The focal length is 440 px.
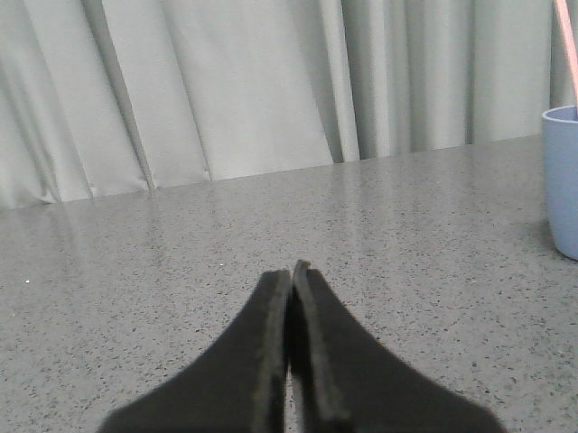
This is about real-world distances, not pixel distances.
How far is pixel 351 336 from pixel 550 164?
30.1cm

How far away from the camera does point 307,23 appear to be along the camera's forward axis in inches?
25.74

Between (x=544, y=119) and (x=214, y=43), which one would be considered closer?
(x=544, y=119)

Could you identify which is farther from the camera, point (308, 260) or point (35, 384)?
point (308, 260)

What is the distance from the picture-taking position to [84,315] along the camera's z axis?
0.34 metres

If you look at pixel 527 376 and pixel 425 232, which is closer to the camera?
pixel 527 376

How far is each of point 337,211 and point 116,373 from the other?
0.29 meters

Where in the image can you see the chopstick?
(568,50)

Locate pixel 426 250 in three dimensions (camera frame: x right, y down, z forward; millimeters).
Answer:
(115, 45, 373)

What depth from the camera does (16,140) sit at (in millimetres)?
658

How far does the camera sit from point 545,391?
0.21 meters

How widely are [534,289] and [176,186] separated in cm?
51.8

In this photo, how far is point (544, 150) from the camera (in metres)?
0.33

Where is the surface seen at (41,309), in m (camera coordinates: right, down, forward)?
(-0.201, 0.092, 0.361)

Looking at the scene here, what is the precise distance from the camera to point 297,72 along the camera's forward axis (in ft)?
2.15

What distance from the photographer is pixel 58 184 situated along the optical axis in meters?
0.68

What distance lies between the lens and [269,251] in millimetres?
412

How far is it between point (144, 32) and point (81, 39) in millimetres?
86
